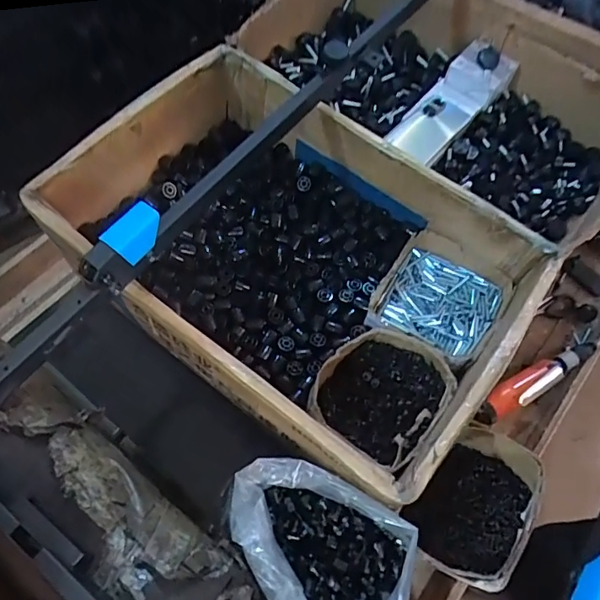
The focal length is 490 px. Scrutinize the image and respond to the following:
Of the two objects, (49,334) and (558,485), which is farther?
(558,485)

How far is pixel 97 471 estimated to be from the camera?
1.397ft

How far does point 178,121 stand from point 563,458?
1279mm

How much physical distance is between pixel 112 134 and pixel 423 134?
50.5cm

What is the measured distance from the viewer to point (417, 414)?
58.5cm

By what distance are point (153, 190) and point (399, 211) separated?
0.35 meters

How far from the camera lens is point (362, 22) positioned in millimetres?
1052

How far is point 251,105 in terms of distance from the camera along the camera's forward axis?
0.75m

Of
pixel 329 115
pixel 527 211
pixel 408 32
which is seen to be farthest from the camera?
pixel 408 32

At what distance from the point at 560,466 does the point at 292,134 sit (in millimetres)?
1169

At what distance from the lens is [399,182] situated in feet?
2.12

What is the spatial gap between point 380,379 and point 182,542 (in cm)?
29.6

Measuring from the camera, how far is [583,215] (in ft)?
2.33

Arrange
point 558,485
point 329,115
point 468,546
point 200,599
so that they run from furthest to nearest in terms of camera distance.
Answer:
point 558,485 → point 329,115 → point 468,546 → point 200,599

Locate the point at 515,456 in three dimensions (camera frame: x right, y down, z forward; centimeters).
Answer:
(26.1, 19.0, 59.8)

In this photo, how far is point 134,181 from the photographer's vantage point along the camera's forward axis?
70.0 centimetres

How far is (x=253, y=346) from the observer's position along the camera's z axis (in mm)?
627

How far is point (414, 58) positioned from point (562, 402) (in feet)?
2.40

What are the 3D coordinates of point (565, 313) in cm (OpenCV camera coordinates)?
(40.8, 2.1, 76.0)

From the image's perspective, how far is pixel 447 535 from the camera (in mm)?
587

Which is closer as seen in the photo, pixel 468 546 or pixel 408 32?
pixel 468 546

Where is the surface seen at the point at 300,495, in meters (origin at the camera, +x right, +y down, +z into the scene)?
(0.000, 0.192, 0.483)

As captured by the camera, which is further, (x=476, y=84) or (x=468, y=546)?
(x=476, y=84)
